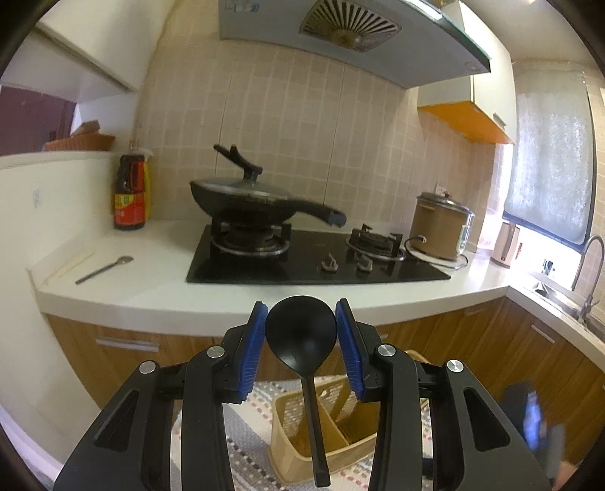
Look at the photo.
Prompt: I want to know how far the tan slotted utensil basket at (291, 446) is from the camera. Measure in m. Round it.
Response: Estimated at 0.13 metres.

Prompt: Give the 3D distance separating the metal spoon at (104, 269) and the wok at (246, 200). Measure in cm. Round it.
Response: They're about 35 centimetres apart.

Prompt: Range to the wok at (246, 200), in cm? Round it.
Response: Maybe 47 centimetres.

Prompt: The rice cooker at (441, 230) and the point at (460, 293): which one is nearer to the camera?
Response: Pretty sure it's the point at (460, 293).

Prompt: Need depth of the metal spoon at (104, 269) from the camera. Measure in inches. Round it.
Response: 14 inches.

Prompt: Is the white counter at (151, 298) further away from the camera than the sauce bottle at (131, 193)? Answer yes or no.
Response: no

